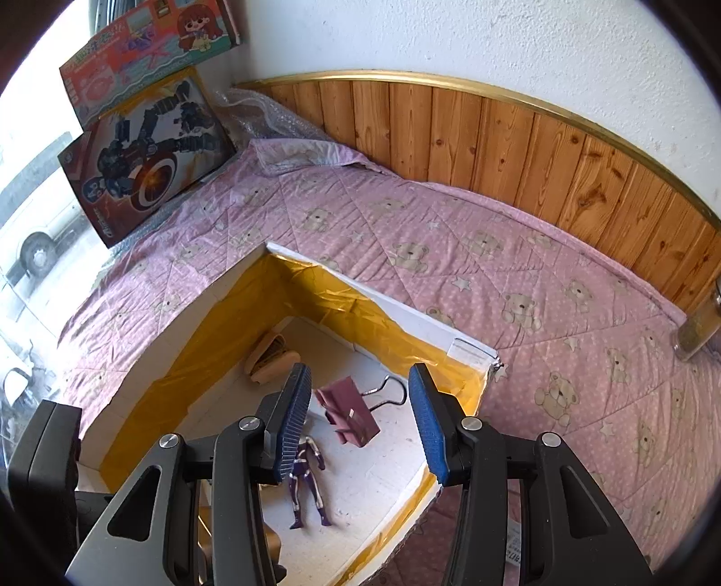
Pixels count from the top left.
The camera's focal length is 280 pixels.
Operator: Quick one: depth of the point at column 274, row 190?
Robot: 53.4 centimetres
Operator: Roughly how far is the point at column 488, row 393 from the point at column 206, row 389 in the actual scene?
Robot: 30.3 centimetres
Operator: Farther one, the point at column 294, row 105 or the point at column 487, row 106?
Robot: The point at column 294, row 105
Operator: What is the distance between the camera and the point at column 206, row 389?
Robot: 25.6 centimetres
Operator: Compared with the point at column 590, row 342, is the point at column 377, row 478 farther from the camera? Write 1 for yes and 0 for no.
Robot: 0
Operator: need distance the point at column 274, row 190 to the point at column 377, row 478
Robot: 53.9 centimetres
Operator: Let me know whether the point at column 488, row 393 is farther from the camera than 10 centimetres. Write 1 for yes and 0 for no.
Robot: 1
